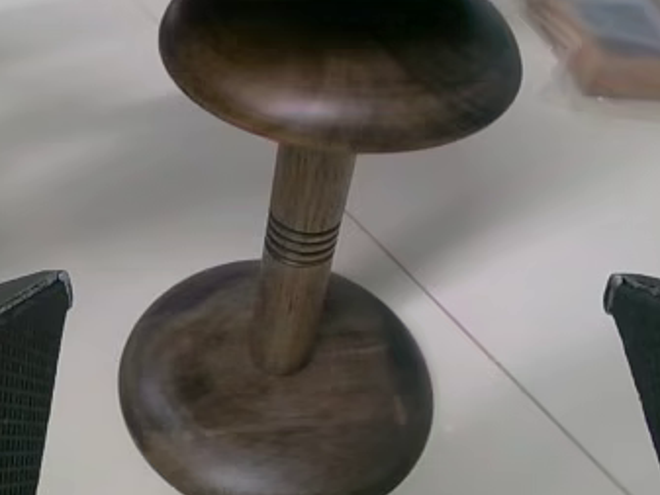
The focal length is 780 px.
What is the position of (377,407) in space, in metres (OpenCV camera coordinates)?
(0.019, 0.069, 0.340)

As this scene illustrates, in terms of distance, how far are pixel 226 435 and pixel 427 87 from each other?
0.671 ft

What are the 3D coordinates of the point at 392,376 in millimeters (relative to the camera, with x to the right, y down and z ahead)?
(27, 57, 350)

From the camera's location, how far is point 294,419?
0.331m

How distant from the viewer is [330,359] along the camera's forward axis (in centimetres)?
35.2

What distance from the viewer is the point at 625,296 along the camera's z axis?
0.347 ft

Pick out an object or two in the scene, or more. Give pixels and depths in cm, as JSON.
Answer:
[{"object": "hat stand", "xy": [316, 237], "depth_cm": 27.3}]

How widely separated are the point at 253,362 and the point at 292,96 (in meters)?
0.200

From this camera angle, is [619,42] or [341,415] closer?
[341,415]

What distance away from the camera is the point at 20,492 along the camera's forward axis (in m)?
0.080

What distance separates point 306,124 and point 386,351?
0.674ft

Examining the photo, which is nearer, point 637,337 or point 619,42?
point 637,337

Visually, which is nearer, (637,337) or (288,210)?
(637,337)

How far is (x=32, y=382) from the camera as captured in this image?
0.084 metres

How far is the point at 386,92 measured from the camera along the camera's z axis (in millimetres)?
167

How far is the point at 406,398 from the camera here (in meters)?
0.345

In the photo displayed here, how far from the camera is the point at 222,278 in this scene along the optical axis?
38.7cm

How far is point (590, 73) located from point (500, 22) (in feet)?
1.390
